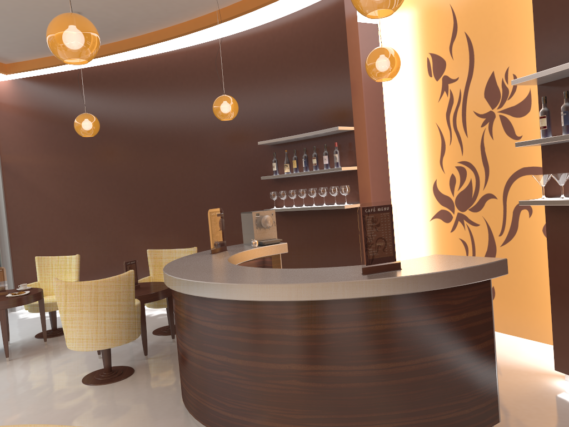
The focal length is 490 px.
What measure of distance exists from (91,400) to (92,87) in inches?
203

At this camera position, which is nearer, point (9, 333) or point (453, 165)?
point (453, 165)

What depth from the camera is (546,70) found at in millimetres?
3265

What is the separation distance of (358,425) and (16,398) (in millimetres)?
3221

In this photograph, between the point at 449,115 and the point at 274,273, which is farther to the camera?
the point at 449,115

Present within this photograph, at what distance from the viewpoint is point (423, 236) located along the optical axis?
19.2 ft

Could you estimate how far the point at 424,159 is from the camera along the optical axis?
18.7 feet

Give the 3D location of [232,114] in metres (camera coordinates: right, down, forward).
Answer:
(-0.59, -1.12, 5.61)

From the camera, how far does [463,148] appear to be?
17.1 feet

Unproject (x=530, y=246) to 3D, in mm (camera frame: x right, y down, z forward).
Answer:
(2320, 311, 4638)

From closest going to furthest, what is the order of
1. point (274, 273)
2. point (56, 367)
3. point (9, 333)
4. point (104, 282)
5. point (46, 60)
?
point (274, 273), point (104, 282), point (56, 367), point (9, 333), point (46, 60)

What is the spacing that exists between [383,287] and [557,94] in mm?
2022

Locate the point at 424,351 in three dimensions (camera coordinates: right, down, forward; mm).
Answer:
(799, 787, 2807)

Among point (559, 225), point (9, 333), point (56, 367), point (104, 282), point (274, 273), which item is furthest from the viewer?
point (9, 333)

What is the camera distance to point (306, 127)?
6.09 m

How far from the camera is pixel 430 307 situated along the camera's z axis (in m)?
2.81

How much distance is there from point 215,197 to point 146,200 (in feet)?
3.98

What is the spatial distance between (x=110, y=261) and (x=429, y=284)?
6183 millimetres

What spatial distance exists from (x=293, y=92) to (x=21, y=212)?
5.06 m

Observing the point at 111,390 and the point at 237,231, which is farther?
the point at 237,231

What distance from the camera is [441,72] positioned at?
17.6 ft

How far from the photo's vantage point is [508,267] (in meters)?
4.87

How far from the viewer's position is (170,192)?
7366mm
